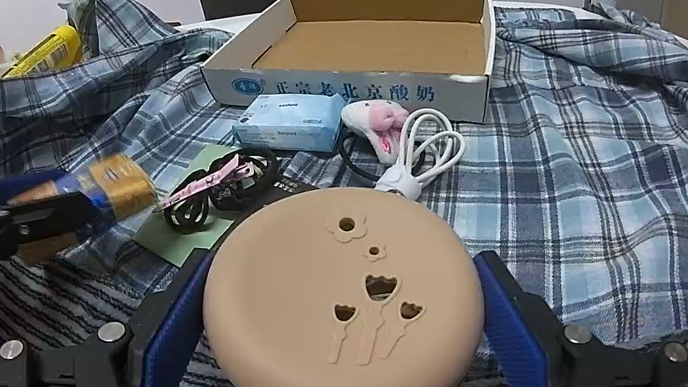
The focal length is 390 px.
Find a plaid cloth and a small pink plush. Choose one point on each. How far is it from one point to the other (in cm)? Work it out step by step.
Plaid cloth: at (621, 175), depth ≈ 20.0 cm
Small pink plush: at (378, 121), depth ≈ 24.3 cm
Gap in the image plane ≈ 16.2 cm
Depth gap = 24.3 - 20.0 = 4.3 cm
Total distance = √(gap in the image plane² + depth gap²) = √(16.2² + 4.3²) = 16.8 cm
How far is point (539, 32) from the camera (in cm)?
33.6
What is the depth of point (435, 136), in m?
0.235
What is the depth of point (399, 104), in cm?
26.7
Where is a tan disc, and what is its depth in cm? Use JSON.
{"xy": [343, 308], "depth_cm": 9.4}
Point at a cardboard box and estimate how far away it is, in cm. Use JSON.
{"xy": [416, 48], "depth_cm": 36.3}
